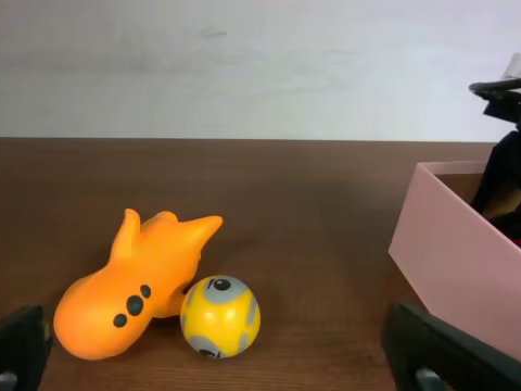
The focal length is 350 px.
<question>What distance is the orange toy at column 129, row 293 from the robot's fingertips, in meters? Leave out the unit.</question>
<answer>0.170</answer>
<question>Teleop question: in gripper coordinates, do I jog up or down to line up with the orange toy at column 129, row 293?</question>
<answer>down</answer>
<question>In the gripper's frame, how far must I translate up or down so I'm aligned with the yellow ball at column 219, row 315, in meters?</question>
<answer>0.102 down</answer>
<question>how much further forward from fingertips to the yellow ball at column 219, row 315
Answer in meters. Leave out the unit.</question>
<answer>0.105</answer>
